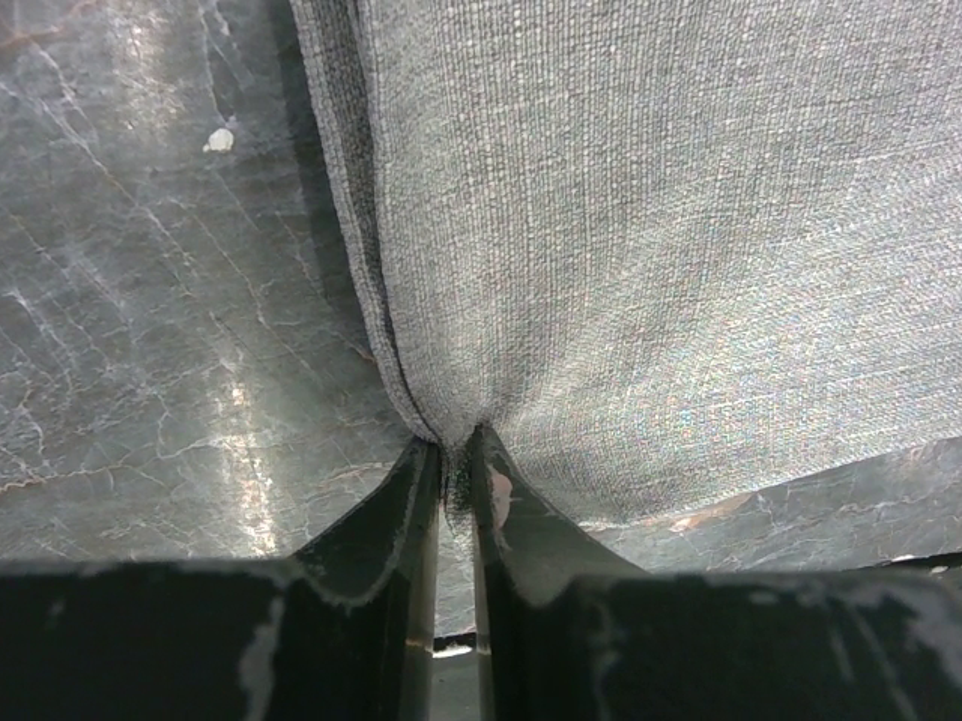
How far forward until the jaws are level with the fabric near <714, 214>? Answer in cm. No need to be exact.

2 cm

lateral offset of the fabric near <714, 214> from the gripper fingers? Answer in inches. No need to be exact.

2 in to the right

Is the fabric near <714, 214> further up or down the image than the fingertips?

up

